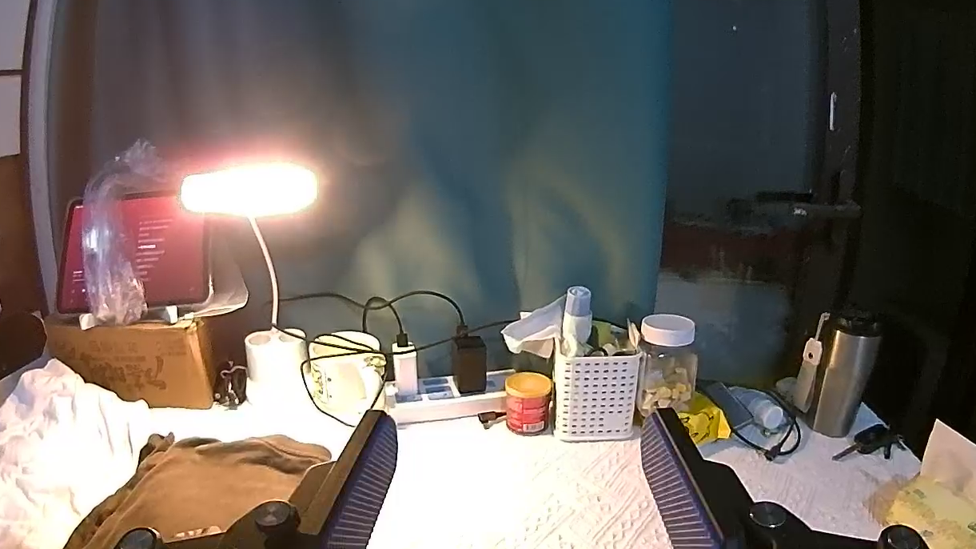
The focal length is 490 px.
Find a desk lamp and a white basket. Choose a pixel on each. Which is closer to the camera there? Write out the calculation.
Desk lamp: at (274, 188), depth ≈ 49.8 cm
White basket: at (594, 386), depth ≈ 56.0 cm
Compare the depths: 49.8 < 56.0
Closer: desk lamp
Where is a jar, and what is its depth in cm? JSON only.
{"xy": [669, 369], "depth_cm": 55.8}
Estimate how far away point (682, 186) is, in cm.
65.9
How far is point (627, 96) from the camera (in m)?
0.494
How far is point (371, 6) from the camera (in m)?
0.489
